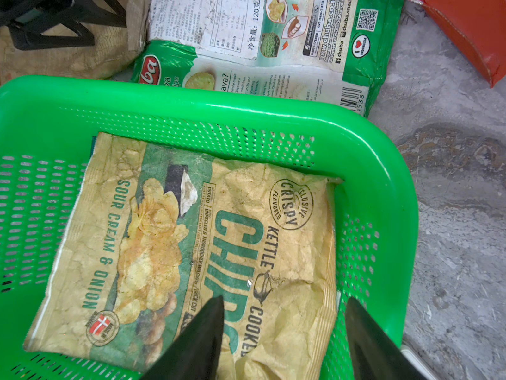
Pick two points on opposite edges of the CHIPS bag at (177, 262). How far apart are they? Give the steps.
Physical span ≈ 27.2 cm
Opposite edges: (62, 241), (336, 293)
Span in pixels = sqrt((336 - 62)^2 + (293 - 241)^2) = 279 px
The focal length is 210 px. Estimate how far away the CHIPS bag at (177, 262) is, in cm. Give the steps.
Depth = focal length * physical span / span in pixels = 210 * 27.2 / 279 = 20.5 cm
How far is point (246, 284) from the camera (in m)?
0.189
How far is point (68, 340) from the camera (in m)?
0.204
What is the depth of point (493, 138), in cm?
19.9
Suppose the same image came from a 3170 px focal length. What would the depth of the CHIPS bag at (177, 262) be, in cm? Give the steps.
Depth = focal length * physical span / span in pixels = 3170 * 27.2 / 279 = 309.0 cm
